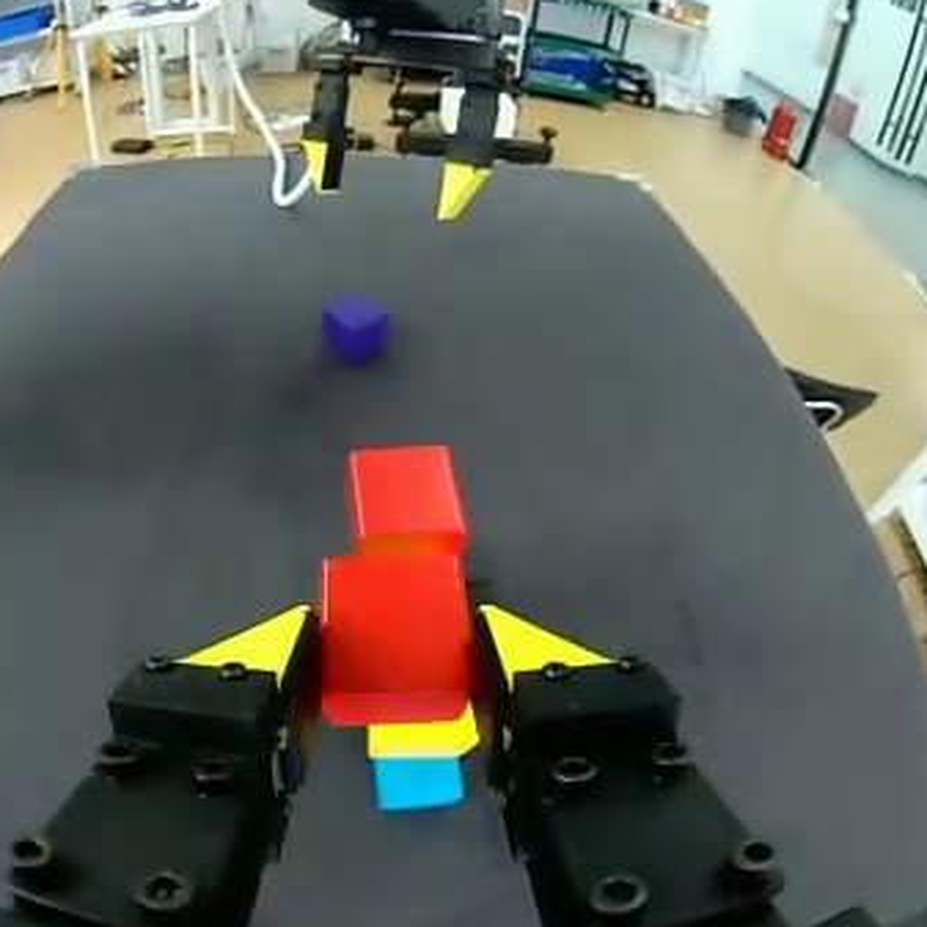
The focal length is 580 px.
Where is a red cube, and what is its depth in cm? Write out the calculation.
Location: (402, 485)
Opposite edges: (353, 500), (460, 500)
Size in pixels = 460 − 353 = 107 px
Actual size ≈ 2.9 cm
Depth = focal length × actual size / size in pixels = 580 × 2.9 / 107 = 15.7 cm
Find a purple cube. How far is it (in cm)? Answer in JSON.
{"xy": [353, 325], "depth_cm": 35.0}
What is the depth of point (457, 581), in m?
0.116
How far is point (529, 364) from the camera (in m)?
0.382
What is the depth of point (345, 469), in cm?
31.1
